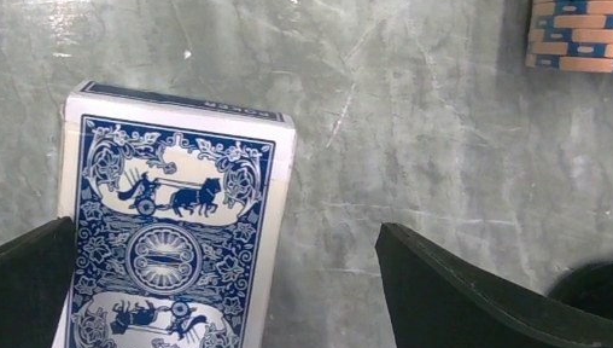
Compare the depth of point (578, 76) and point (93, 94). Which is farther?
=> Point (578, 76)
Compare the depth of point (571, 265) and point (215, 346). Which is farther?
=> Point (571, 265)
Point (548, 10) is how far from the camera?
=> 14.6 cm
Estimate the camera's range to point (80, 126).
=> 13.9 cm
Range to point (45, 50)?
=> 15.0 cm
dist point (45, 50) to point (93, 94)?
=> 2.7 cm
